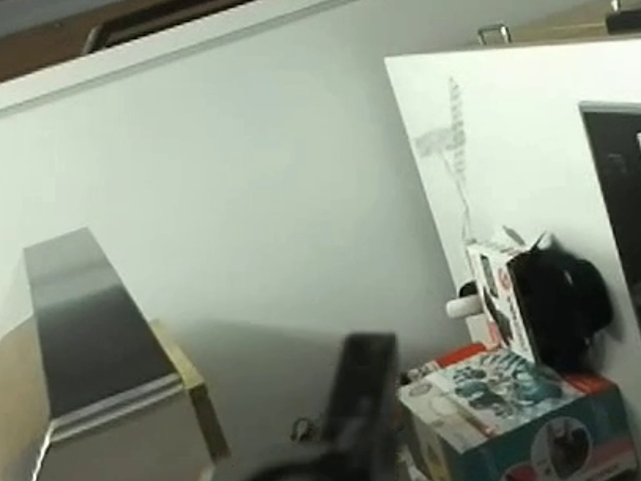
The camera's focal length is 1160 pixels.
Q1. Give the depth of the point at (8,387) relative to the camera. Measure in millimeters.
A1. Depth: 1049mm.

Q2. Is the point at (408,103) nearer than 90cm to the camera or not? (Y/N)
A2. N

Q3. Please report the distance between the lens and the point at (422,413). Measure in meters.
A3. I'd estimate 1.692m.

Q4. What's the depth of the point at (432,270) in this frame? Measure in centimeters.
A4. Somewhere near 206.5cm.

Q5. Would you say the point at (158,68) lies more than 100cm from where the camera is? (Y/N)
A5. Y

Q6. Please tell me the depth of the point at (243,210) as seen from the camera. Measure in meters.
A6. It's roughly 1.958m from the lens.

